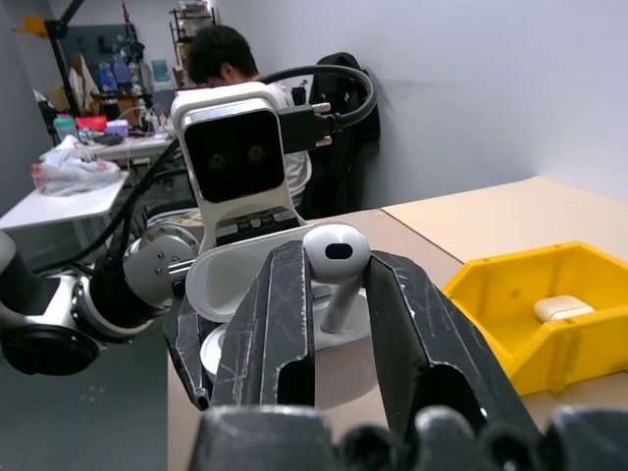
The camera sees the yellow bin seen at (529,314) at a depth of 40.3cm.
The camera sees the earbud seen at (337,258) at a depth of 9.4cm.
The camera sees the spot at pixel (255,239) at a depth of 15.4cm.
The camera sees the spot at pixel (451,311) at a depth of 6.9cm.
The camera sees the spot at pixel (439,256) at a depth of 56.3cm.
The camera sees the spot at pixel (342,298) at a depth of 10.7cm.
